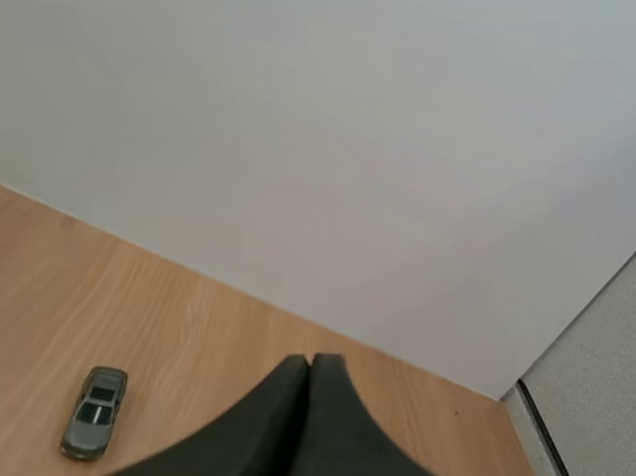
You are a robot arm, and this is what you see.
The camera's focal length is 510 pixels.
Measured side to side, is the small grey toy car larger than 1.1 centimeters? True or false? True.
